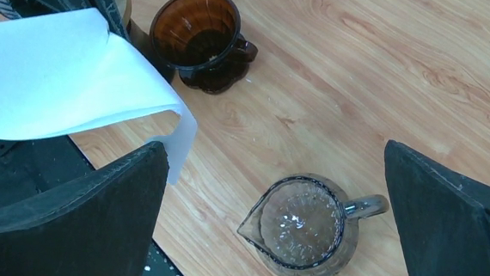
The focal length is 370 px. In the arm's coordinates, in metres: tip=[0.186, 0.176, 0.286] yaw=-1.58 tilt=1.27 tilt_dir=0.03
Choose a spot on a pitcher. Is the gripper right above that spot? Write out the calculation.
Pitcher: at (299, 225)
Where the gripper would land: (295, 206)
Gap right in the picture ~ 0.003 m
Gap up in the picture ~ -0.015 m
Picture right, in the arm's axes = (cos(yaw), sin(yaw)) = (cos(-1.58), sin(-1.58)) = (-0.009, -1.000)
Picture up, in the arm's axes = (-sin(yaw), cos(yaw)) = (1.000, -0.009)
Move = gap right * picture right + gap up * picture up = 0.003 * (-0.009, -1.000) + (-0.015) * (1.000, -0.009) = (-0.015, -0.003) m
Goal = tip + move = (0.186, 0.176) + (-0.015, -0.003) = (0.171, 0.173) m
Length of the move = sqrt((-0.015)**2 + (-0.003)**2) = 0.015 m
Lined up (within 0.02 m)? 0.015 < 0.02, so yes
